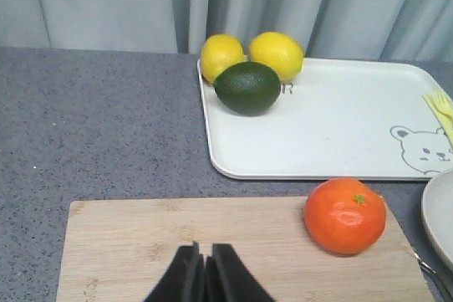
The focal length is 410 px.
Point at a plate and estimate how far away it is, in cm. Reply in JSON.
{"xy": [446, 199], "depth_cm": 47.0}
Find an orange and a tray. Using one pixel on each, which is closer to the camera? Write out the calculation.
Orange: pixel (343, 211), depth ≈ 36.3 cm
Tray: pixel (351, 119), depth ≈ 57.1 cm
Depths: 36.3 < 57.1
Closer to the camera: orange
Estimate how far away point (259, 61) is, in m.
0.585
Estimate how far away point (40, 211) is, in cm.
40.5
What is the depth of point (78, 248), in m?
0.361
